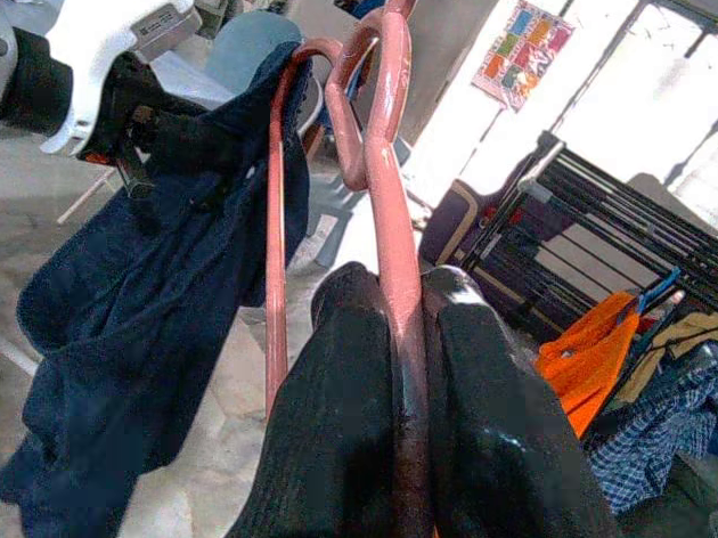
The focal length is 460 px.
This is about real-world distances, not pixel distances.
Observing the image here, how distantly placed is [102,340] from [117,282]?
40mm

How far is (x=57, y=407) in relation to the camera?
354 millimetres

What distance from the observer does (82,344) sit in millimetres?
295

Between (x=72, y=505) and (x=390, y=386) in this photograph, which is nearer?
(x=390, y=386)

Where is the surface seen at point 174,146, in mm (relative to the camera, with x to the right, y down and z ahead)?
(-105, -70, 264)

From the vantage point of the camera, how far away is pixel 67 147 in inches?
8.96

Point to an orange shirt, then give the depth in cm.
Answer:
[590, 363], 76.8 cm

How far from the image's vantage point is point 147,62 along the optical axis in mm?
242

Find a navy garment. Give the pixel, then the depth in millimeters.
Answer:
[144, 293], 312 millimeters

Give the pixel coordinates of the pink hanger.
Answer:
(393, 168)

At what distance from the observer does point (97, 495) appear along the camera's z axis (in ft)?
1.33

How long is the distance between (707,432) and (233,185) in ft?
2.89

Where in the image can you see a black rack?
(545, 235)

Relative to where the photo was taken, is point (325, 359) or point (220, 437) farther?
point (220, 437)

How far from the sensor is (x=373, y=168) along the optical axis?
99 millimetres

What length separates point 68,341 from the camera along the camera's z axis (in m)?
0.33

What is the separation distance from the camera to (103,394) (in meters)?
0.34

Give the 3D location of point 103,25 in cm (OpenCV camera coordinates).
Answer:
(-11.7, -11.1, 21.0)

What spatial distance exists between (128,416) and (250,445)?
0.71 meters

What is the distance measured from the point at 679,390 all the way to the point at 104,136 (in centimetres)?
85.3

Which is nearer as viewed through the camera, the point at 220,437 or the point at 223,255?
the point at 223,255
